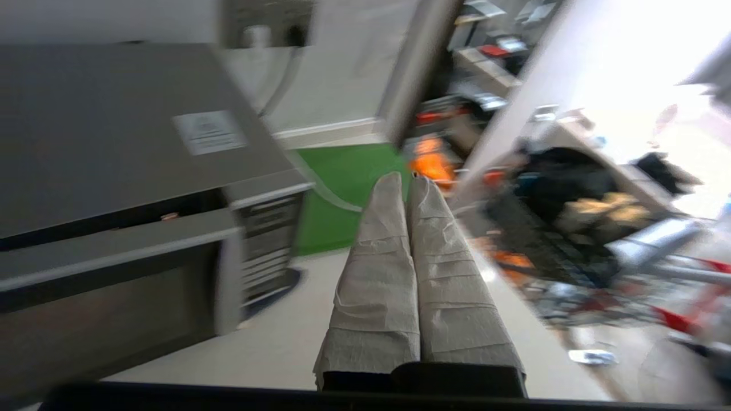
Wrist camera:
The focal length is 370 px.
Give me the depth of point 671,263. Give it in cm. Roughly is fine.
99 cm
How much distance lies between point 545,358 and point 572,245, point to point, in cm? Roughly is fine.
51 cm
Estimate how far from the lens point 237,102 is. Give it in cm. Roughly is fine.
55 cm
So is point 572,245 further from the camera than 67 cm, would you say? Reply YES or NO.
YES
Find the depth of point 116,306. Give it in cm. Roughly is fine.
39 cm
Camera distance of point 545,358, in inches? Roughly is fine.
28 in
